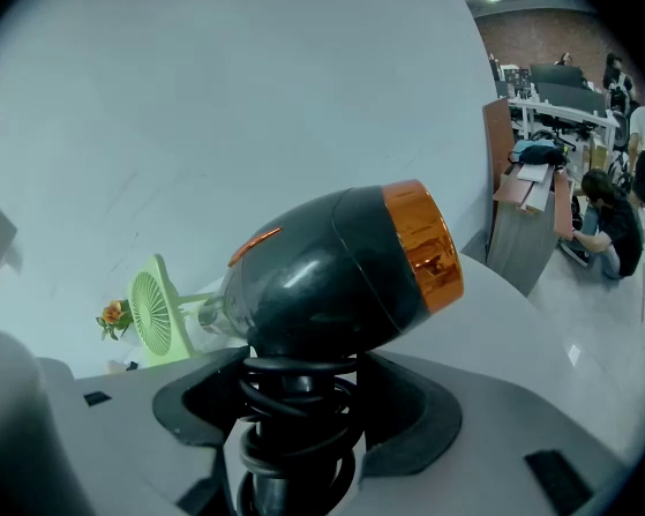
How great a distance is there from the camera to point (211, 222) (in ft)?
1.027

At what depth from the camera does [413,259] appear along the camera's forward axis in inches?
2.86

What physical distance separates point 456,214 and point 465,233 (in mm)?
210

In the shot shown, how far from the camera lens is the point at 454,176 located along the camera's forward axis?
1.850ft

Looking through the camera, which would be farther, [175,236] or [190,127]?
[175,236]

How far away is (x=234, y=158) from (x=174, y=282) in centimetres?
30.8

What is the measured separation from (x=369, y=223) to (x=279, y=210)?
324mm

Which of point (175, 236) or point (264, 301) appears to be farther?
point (175, 236)

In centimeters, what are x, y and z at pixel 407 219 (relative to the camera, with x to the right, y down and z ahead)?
(3.7, -1.7, 7.3)

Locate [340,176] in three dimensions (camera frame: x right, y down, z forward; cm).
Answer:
(4.5, -19.0, 38.8)

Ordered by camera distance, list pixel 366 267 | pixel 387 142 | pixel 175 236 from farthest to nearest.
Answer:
pixel 387 142
pixel 175 236
pixel 366 267

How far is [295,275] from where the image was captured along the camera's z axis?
77mm

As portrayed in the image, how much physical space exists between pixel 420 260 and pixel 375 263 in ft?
0.067

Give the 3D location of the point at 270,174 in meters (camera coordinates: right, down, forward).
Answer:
(-0.101, -0.168, 0.324)

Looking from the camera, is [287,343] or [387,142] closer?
[287,343]

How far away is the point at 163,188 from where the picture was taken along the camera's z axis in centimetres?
24.2

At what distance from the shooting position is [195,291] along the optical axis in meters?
0.356

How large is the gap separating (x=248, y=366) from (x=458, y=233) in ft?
3.263

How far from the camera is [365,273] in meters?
0.074

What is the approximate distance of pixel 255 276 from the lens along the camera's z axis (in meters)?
0.084

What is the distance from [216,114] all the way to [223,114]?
13 mm

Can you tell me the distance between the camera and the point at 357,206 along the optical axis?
0.077m

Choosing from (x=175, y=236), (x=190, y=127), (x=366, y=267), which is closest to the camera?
(x=366, y=267)
